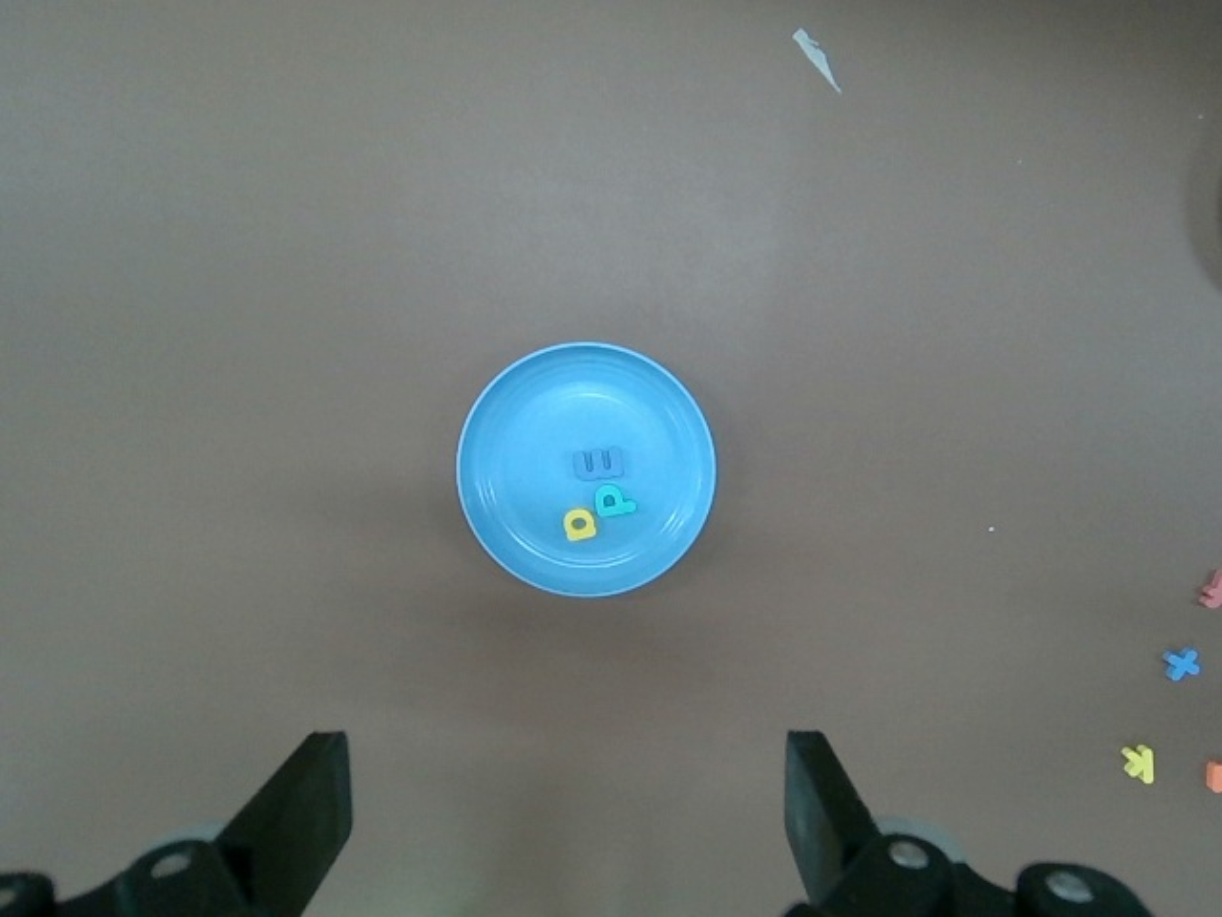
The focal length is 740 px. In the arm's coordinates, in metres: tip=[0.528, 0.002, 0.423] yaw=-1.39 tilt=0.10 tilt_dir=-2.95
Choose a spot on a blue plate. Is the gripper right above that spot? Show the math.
Blue plate: at (587, 459)
Where the gripper would land: (603, 443)
Error right in the picture ≈ -0.014 m
Error up in the picture ≈ -0.013 m
Picture right, in the arm's axes = (cos(yaw), sin(yaw)) = (cos(-1.39), sin(-1.39)) = (0.180, -0.984)
Picture up, in the arm's axes = (-sin(yaw), cos(yaw)) = (0.984, 0.180)
Move = error right * picture right + error up * picture up = -0.014 * (0.180, -0.984) + (-0.013) * (0.984, 0.180) = (-0.015, 0.011) m
New position = tip + move = (0.528, 0.002) + (-0.015, 0.011) = (0.513, 0.013) m
Length of the move = sqrt((-0.015)^2 + 0.011^2) = 0.019 m
Lined up (within 0.02 m)? 0.019 < 0.02, so yes
